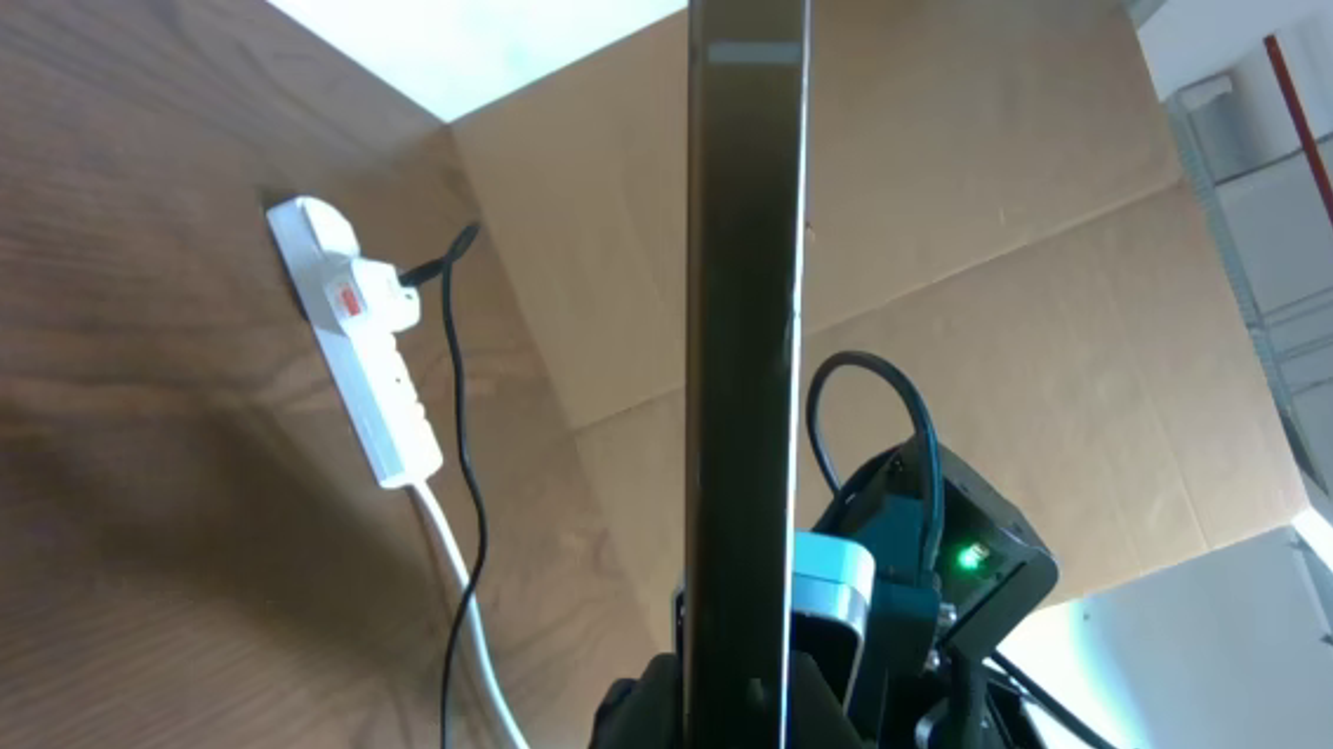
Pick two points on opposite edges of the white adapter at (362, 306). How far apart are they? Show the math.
True span: about 20.0 cm
Edges: (316, 199), (432, 469)
Span in the image = sqrt((432 - 316)^2 + (469 - 199)^2) = 294 px
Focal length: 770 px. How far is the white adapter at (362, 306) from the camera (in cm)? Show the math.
Depth = focal length * true span / span in the image = 770 * 20.0 / 294 = 52.4 cm
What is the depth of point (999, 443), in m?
0.88
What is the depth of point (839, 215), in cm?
88.0
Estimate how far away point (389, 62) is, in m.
0.78
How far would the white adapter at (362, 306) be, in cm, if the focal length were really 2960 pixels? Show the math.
Depth = focal length * true span / span in the image = 2960 * 20.0 / 294 = 201.4 cm
